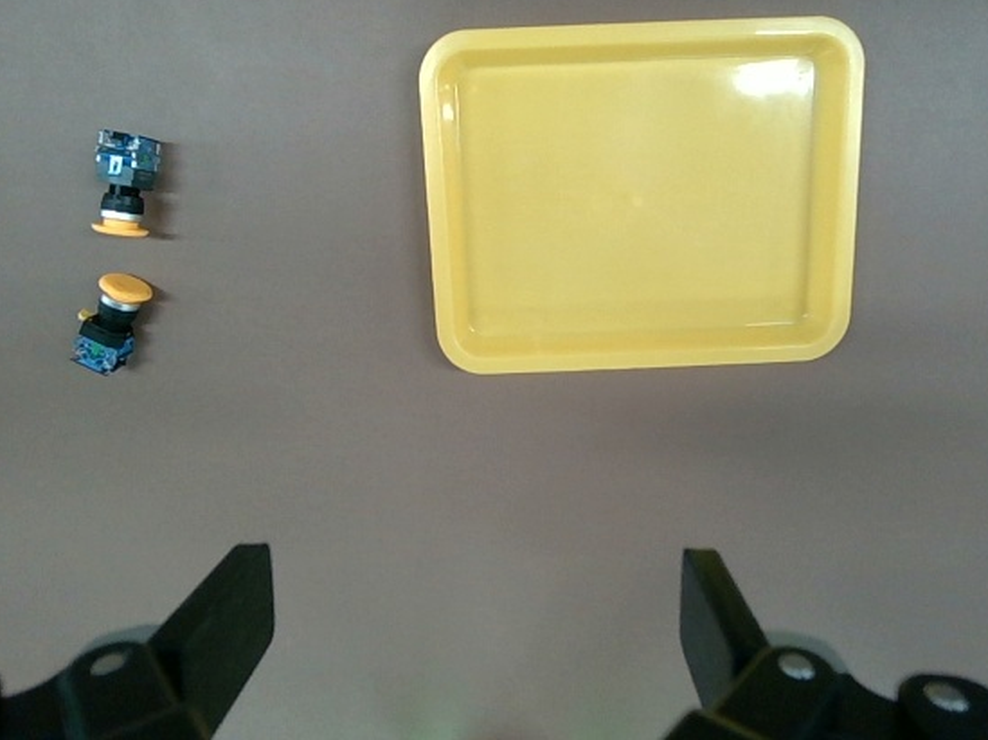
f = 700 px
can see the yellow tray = Y.
